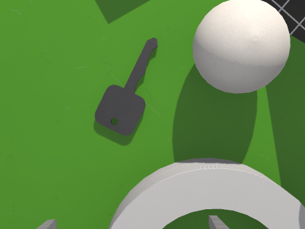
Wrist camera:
Camera distance of the spot at pixel (193, 210)? In millimetres, please. Answer: 137 mm.
Camera distance of the key at (125, 98)? In millimetres, please. Answer: 154 mm.
distance from the ball at (241, 46) to the key at (125, 98)? In millimetres, please. Answer: 66 mm.
Does the camera see the spot at pixel (167, 125) from a shorter distance than the ball at (241, 46)? Answer: No.
At what distance from the camera does the spot at pixel (95, 193) appear? In millimetres, please. Answer: 161 mm.
Find the distance between the spot at pixel (1, 15) and the camera. In millimetres, please. Answer: 155 mm.
Tell me the distance between the spot at pixel (95, 193) and the spot at pixel (93, 152). In millimetres, please. Answer: 23 mm.
Give me the direct distance from the spot at pixel (41, 219) to the spot at pixel (27, 139). In millimetres, please. Answer: 46 mm.
